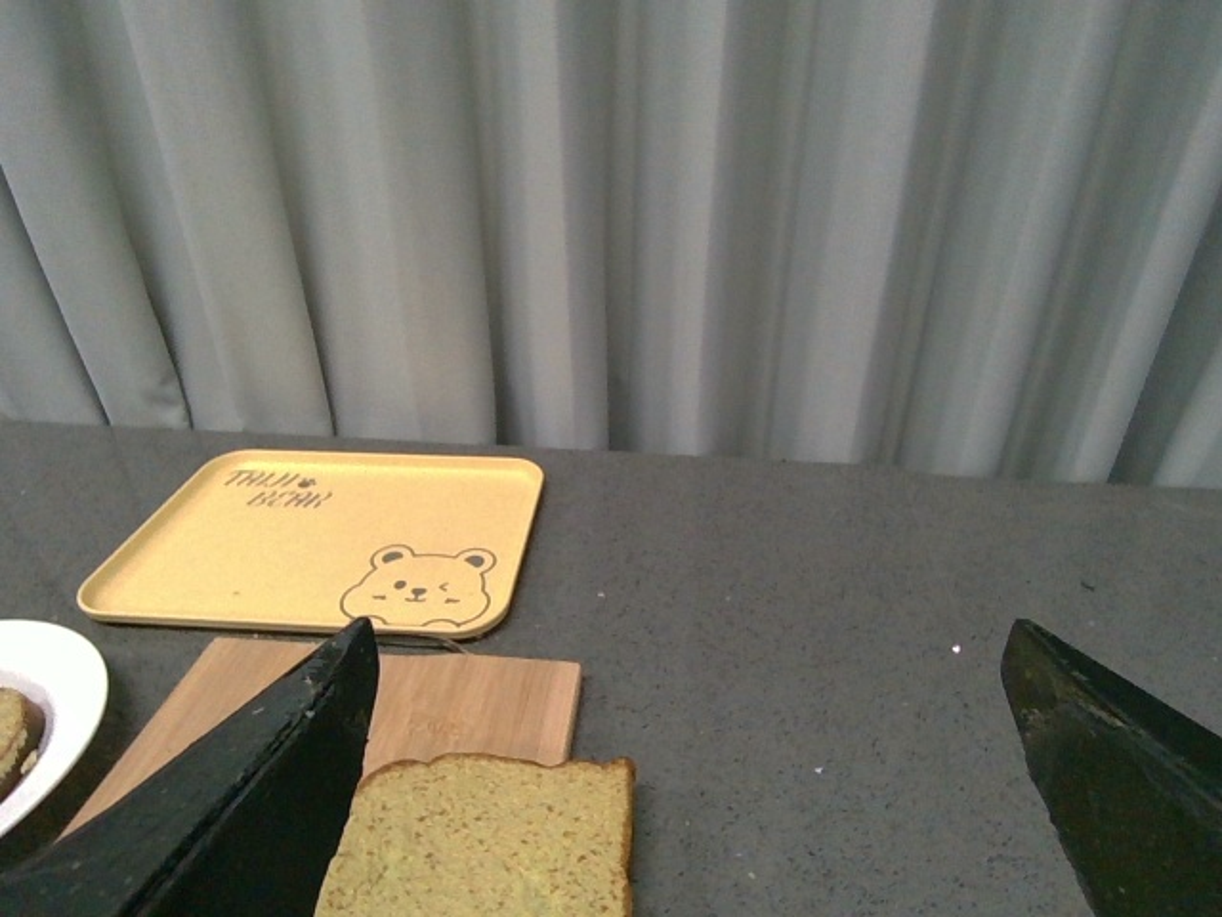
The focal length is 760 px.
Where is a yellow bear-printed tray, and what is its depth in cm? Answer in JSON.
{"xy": [277, 539], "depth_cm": 60.9}
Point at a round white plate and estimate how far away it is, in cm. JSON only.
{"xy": [48, 660], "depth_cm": 45.4}
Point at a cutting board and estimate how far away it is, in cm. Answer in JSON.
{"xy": [464, 702], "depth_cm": 44.4}
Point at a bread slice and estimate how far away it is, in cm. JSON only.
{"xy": [478, 835], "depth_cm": 35.5}
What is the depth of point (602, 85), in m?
0.599
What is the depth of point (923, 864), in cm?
37.1
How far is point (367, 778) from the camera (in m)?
0.382
